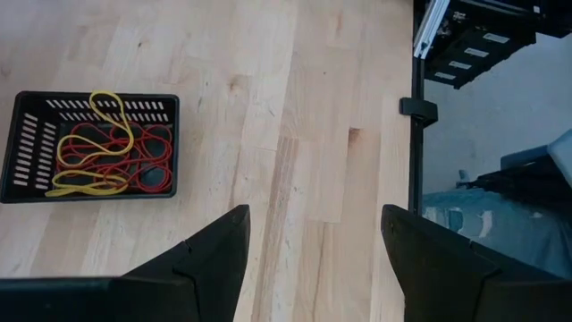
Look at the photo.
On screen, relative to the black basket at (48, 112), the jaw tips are lower.
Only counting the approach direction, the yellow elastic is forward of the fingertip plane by 18 cm.
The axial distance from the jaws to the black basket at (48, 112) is 21 cm.
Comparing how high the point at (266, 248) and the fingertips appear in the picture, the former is lower.
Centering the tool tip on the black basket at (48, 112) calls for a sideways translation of 27 cm left.
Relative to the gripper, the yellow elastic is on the left.
